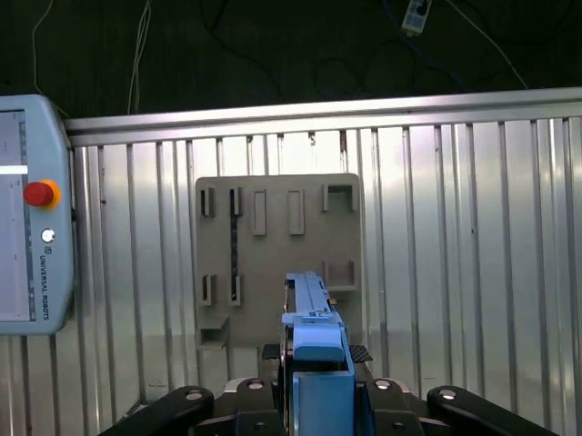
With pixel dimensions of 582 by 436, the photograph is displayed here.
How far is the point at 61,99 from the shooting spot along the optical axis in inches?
53.43

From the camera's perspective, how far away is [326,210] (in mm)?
417

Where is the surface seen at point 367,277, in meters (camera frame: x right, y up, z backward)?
(0.100, -0.069, -0.460)

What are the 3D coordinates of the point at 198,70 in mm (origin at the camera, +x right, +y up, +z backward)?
(-335, 565, -1323)

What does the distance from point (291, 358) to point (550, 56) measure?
63.01 inches

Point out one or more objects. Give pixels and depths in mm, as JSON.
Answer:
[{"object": "disk", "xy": [235, 245], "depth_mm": 455}, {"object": "teach pendant", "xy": [27, 219], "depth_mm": 443}, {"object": "ribbed metal table", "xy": [455, 255], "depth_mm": 456}]

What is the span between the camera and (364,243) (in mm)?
465

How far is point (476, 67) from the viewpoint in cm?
127.4

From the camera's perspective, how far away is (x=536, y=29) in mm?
1266

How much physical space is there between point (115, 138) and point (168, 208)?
0.12 m

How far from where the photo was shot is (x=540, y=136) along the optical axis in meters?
0.45

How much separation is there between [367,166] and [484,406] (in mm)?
382

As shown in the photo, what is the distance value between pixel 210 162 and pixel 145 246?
0.14 m

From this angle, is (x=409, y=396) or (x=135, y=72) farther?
(x=135, y=72)

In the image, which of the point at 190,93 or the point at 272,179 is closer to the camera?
the point at 272,179

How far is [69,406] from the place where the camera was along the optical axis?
0.48 m

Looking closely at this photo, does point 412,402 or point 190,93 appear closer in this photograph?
point 412,402

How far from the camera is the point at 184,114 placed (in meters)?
0.47
